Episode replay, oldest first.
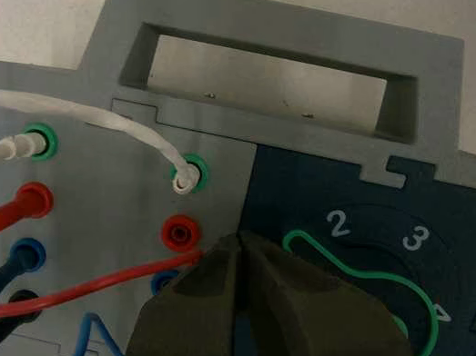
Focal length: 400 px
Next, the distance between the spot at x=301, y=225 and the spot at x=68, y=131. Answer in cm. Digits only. 9.1
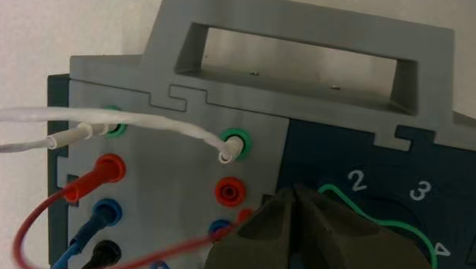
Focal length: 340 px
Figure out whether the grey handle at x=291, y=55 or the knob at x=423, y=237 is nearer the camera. knob
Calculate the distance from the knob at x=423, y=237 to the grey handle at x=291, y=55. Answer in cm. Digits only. 13.9
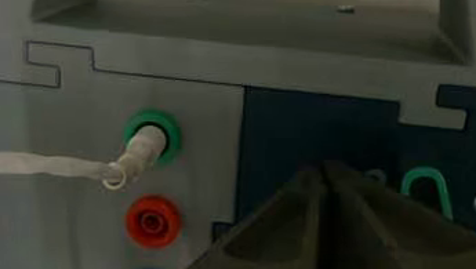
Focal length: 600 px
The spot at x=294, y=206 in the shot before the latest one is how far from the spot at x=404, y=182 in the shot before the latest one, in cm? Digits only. 5.9
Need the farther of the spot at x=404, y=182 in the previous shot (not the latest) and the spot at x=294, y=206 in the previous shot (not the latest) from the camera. spot at x=404, y=182 in the previous shot (not the latest)
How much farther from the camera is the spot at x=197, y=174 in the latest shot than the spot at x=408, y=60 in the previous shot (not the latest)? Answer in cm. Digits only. 2.1
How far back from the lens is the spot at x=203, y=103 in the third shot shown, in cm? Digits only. 14.6
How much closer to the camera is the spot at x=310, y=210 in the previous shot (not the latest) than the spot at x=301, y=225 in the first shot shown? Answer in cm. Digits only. 4.0
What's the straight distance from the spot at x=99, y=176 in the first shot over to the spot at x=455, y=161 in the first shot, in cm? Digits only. 12.6
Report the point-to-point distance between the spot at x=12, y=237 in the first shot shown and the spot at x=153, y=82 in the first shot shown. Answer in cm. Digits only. 11.3
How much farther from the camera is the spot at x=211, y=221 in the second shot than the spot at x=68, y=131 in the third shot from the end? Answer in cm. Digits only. 2.3
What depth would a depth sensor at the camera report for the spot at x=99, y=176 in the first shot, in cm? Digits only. 14.3
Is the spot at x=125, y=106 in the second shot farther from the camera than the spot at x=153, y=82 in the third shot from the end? no
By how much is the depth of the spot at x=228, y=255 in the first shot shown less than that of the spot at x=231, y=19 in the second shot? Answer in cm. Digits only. 2.6
